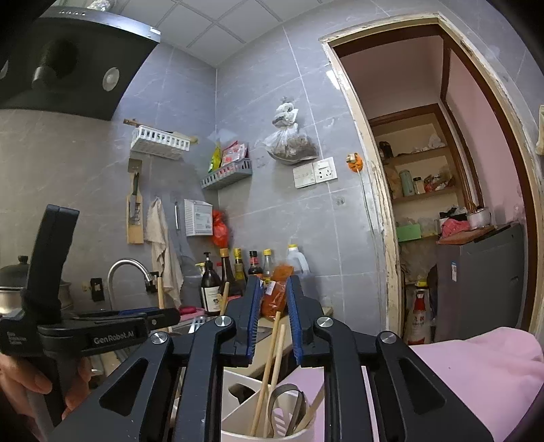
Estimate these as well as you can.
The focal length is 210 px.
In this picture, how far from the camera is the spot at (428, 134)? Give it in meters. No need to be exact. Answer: ~1.43 meters
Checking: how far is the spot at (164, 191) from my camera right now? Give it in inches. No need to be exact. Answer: ~31 inches
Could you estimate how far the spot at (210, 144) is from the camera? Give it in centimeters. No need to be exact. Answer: ~106 centimeters
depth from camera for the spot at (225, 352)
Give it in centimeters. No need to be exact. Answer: ~7 centimeters
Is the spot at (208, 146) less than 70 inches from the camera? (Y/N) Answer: Y
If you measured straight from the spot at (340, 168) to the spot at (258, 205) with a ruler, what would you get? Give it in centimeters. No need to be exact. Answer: ~38 centimeters
